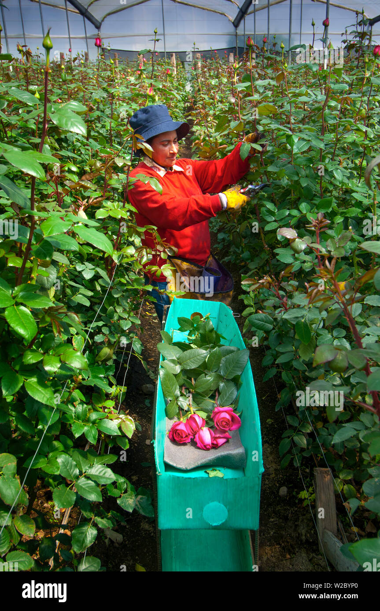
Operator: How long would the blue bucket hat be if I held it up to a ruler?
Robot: 0.29 m.
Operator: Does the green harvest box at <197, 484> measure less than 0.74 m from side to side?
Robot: Yes.
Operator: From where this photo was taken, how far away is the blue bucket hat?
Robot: 2.83 m.
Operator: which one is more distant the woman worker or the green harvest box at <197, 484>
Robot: The woman worker.
